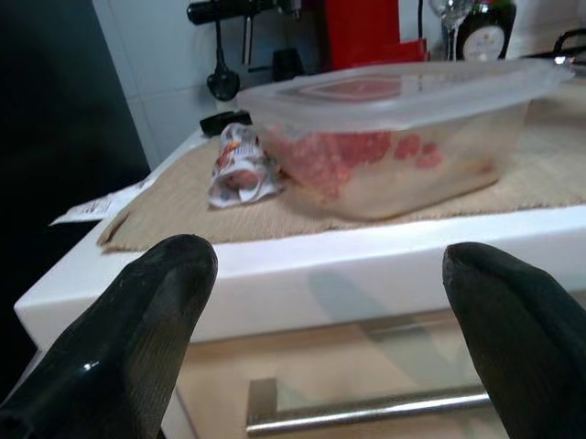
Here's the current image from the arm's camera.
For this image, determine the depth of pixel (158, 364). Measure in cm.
7.0cm

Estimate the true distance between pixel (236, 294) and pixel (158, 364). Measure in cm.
9.2cm

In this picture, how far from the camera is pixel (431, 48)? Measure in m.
0.572m

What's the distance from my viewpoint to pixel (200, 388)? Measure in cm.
20.0cm

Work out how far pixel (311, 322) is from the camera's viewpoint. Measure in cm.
16.9cm

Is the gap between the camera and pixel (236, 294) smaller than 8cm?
no

